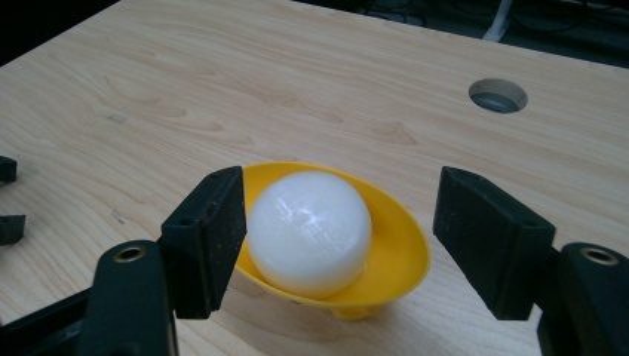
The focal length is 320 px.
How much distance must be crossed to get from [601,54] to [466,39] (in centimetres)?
150.9

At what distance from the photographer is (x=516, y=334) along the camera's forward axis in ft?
0.588

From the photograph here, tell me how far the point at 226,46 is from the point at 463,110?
0.911ft

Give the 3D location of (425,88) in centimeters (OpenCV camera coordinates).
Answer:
(10.7, -8.6, 31.0)

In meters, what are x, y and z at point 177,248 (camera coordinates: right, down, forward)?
(-0.030, 0.015, 0.070)

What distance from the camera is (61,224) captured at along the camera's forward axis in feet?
0.831

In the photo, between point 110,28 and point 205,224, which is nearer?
point 205,224

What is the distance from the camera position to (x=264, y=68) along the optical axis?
1.159 ft

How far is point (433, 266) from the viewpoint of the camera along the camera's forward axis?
0.206 m

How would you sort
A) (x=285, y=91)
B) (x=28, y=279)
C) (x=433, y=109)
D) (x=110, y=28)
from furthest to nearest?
(x=110, y=28) → (x=285, y=91) → (x=433, y=109) → (x=28, y=279)

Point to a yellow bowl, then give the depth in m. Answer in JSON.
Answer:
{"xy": [393, 245], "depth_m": 0.176}

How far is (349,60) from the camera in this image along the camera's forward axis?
1.144 feet

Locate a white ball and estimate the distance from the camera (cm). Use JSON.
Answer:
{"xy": [309, 230], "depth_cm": 15.7}

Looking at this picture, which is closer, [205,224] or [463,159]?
[205,224]

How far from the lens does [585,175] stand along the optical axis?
23.7cm

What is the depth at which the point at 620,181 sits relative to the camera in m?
0.232

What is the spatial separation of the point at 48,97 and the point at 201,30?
0.629ft

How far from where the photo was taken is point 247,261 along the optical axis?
167 millimetres

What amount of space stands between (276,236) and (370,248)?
0.158 ft
